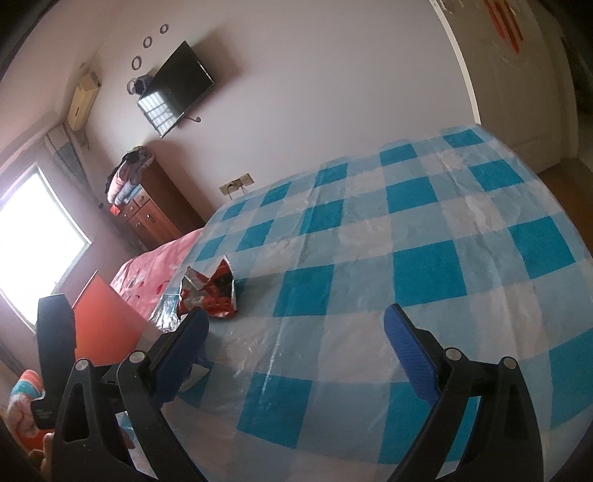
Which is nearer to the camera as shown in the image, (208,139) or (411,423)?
(411,423)

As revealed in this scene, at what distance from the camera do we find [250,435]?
12.6 cm

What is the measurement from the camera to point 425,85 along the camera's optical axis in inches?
33.94

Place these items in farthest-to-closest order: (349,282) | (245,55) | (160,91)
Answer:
(160,91), (245,55), (349,282)

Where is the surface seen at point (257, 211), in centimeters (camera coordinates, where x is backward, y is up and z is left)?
(-39.7, 5.9, 7.3)

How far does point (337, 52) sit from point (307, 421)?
1.382 meters

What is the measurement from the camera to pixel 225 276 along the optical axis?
257 mm

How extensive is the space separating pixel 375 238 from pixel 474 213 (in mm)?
104

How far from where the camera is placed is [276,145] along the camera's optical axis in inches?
55.39

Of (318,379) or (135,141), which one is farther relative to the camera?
(135,141)

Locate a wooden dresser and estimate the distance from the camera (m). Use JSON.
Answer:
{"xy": [148, 211], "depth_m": 1.812}

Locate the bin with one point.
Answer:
[108, 322]

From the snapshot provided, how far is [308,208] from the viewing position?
31.6 centimetres

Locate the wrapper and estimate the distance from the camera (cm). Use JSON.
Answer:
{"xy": [209, 295], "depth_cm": 25.5}

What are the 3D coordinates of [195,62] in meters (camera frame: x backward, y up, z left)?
(-0.949, 1.122, 0.635)

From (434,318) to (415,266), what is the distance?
5.0cm

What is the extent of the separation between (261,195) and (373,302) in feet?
1.120

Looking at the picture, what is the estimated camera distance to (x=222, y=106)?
1.258 m

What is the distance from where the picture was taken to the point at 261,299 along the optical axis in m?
0.233

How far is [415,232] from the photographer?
0.190 metres
